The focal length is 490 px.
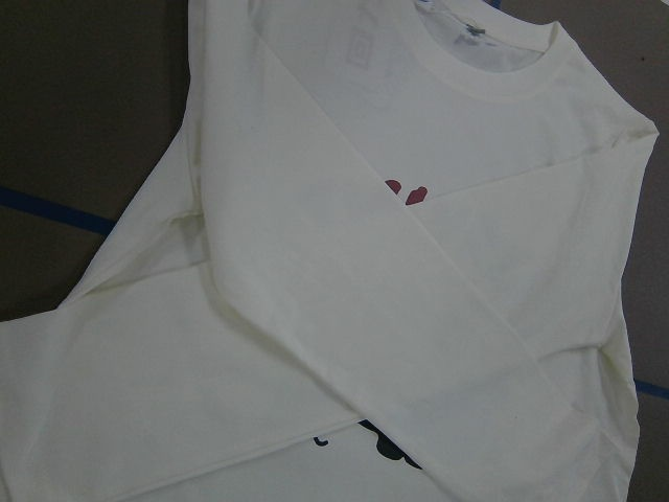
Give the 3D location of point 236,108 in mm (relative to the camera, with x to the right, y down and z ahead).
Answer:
(-66, -98, 329)

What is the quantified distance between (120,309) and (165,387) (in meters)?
0.055

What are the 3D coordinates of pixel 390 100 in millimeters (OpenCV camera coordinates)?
(43, -118, 375)

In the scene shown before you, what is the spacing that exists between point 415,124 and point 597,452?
32.0 cm

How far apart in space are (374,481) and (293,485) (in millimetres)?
60

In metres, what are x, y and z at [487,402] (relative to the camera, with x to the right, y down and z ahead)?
(0.120, 0.116, 0.381)

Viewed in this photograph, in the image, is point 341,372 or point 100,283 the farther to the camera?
point 341,372

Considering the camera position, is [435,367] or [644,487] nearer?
[435,367]

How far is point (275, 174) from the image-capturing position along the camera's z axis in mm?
334

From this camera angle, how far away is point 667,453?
0.456 meters

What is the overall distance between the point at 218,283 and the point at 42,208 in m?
0.110

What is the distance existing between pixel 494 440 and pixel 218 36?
14.21 inches

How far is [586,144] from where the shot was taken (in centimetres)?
45.1

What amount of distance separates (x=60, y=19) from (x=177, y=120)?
8.8 centimetres

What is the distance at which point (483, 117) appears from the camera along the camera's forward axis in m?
0.408

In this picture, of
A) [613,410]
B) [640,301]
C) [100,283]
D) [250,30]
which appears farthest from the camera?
[640,301]

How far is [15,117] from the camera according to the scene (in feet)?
0.915

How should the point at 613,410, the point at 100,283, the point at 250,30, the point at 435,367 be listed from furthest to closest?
1. the point at 613,410
2. the point at 435,367
3. the point at 250,30
4. the point at 100,283

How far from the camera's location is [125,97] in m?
0.303

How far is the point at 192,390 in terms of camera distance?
0.301 meters

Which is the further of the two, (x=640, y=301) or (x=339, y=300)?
(x=640, y=301)

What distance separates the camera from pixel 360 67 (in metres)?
0.367

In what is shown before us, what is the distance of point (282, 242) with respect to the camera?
0.332 metres
